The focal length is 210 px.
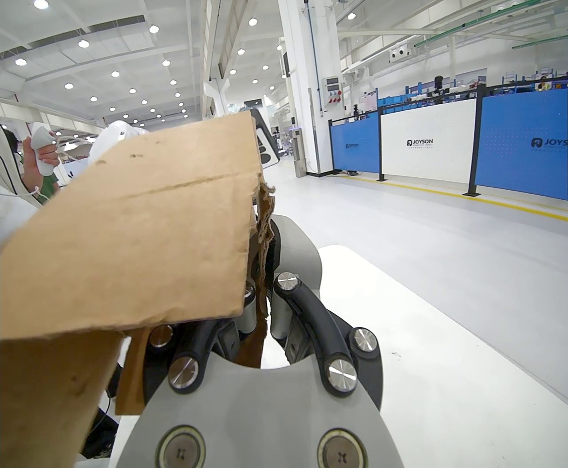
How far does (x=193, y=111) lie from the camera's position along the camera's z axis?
17.968ft

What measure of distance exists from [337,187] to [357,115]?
1215 millimetres

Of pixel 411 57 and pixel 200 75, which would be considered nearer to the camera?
pixel 411 57

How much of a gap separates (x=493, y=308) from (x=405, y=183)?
236.3cm

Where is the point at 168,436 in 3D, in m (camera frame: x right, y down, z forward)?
(-0.024, 0.046, 0.047)

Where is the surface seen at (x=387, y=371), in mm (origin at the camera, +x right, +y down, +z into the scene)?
(171, 214, 327)

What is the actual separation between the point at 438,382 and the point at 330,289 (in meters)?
0.259

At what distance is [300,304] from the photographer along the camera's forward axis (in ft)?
0.263

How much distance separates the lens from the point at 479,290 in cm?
120.0

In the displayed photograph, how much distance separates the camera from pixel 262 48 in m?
4.758

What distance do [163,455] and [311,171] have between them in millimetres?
4761

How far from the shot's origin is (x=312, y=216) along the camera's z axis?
2.672 metres

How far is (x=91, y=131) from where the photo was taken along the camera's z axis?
5.280m

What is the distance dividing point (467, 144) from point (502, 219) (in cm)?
94.7

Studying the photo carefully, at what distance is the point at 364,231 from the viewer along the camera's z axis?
2.078 meters

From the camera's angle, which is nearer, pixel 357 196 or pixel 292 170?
pixel 357 196

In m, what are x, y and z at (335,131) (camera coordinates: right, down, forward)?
(1.092, -1.860, 3.957)

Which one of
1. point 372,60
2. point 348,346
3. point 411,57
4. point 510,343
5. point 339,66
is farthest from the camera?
point 372,60

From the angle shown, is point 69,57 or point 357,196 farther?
point 69,57

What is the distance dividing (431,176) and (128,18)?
5180mm

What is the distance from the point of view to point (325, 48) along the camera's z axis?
10.691 feet

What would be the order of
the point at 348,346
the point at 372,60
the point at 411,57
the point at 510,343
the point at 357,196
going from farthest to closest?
the point at 372,60 → the point at 411,57 → the point at 357,196 → the point at 510,343 → the point at 348,346

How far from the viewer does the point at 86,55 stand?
11.963 feet
